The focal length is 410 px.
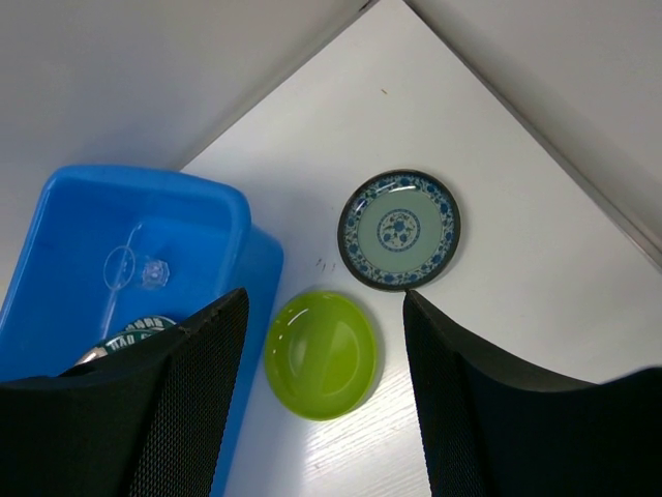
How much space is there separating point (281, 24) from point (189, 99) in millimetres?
176

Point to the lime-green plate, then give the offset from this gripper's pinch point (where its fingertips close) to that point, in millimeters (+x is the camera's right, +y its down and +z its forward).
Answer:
(321,353), offset (-17, 113, 349)

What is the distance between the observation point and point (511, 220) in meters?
0.447

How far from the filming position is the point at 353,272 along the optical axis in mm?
493

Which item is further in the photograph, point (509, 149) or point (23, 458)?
point (509, 149)

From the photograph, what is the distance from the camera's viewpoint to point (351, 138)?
555mm

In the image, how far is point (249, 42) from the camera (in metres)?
0.584

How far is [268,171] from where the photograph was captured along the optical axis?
0.600m

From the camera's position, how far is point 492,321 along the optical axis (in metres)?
0.431

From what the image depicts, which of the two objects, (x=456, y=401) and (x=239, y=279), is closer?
(x=456, y=401)

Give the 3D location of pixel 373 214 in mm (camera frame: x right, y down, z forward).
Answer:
(42, -38, 510)

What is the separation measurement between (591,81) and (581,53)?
26 millimetres

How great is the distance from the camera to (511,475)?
0.061 m

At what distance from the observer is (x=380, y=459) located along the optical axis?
446 millimetres

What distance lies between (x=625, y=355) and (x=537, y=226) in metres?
0.148

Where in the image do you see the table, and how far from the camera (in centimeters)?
[517,280], 43.0 centimeters

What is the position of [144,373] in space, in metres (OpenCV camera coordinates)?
(-0.036, 0.024, 0.074)

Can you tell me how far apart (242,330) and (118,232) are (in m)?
0.622
